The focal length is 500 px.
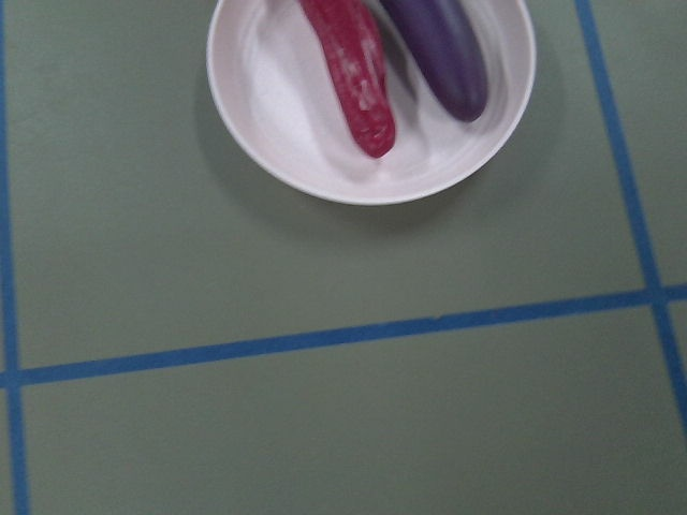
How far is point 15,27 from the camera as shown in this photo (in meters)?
0.348

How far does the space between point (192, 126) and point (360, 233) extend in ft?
0.437

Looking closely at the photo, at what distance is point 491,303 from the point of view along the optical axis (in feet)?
1.006

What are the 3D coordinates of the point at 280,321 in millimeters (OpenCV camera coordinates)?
(-39, 38, 309)

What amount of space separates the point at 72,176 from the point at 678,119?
0.397m

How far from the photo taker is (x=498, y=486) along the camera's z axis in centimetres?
29.1

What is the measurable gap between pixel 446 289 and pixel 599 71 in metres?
0.179

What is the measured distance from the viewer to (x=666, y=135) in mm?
319

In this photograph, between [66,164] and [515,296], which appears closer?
[515,296]

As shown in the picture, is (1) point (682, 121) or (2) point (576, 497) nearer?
(2) point (576, 497)

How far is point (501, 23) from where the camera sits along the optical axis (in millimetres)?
317

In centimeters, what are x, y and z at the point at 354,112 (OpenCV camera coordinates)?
(0.7, -8.7, 29.3)

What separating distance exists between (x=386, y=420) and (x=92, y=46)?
318mm

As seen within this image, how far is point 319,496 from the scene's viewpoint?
293 mm

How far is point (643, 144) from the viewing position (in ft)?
1.047

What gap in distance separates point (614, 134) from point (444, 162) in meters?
0.113

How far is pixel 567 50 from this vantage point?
332mm

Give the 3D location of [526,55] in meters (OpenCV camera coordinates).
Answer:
(0.111, -0.124, 0.302)

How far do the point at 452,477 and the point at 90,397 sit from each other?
0.225 metres

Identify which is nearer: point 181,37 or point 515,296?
point 515,296

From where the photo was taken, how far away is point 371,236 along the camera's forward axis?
0.315 meters
